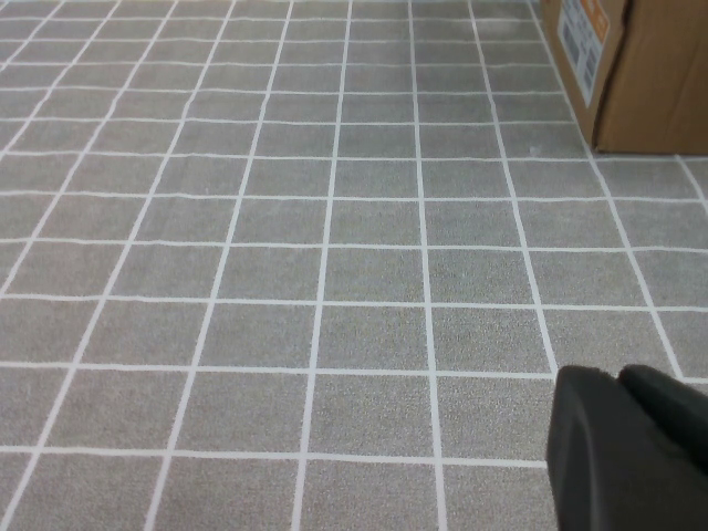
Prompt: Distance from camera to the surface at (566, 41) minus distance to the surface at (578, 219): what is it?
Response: 0.095 metres

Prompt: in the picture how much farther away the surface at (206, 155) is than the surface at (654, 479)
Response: 0.317 metres

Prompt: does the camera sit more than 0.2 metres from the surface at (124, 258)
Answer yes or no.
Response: yes

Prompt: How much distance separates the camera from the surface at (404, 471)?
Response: 0.239 metres

